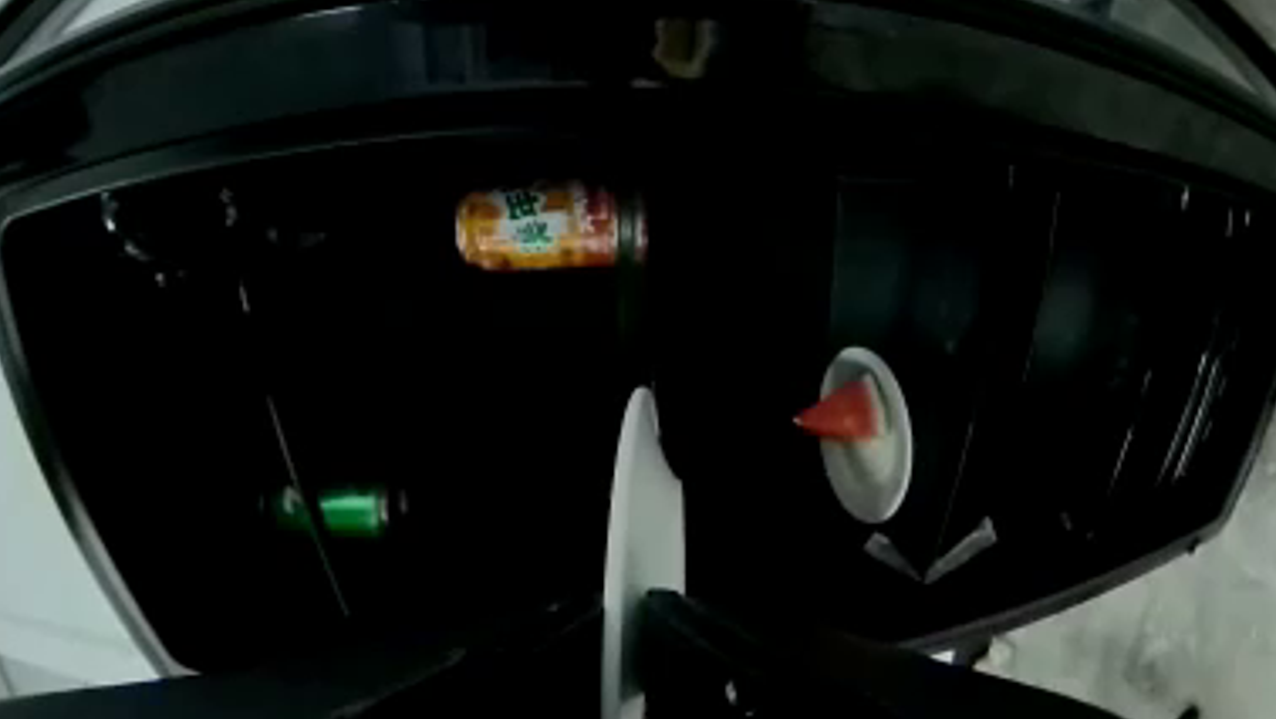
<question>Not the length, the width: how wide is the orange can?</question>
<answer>5.5cm</answer>
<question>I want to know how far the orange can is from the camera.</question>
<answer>32.2cm</answer>
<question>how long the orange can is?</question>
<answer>12.2cm</answer>
